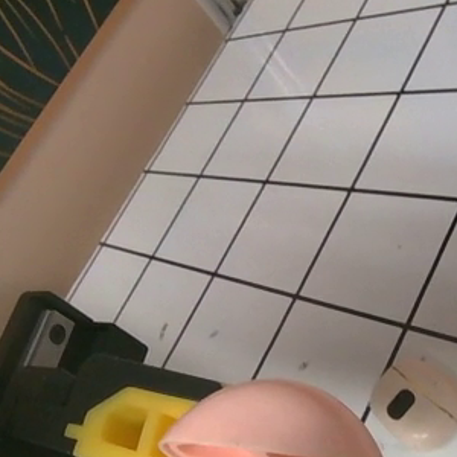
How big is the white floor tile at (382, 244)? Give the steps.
Actual size: about 9.5 cm
Opposite edges: (352, 308), (405, 196)
Size in pixels = sqrt((405 - 352)^2 + (308 - 196)^2) = 124 px
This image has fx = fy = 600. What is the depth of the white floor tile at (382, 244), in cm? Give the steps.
Depth = focal length * actual size / size in pixels = 600 * 9.5 / 124 = 46.0 cm
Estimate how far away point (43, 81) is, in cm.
68.9
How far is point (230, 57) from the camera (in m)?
0.724
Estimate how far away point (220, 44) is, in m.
0.759
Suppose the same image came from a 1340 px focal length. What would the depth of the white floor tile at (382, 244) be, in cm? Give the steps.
Depth = focal length * actual size / size in pixels = 1340 * 9.5 / 124 = 102.7 cm
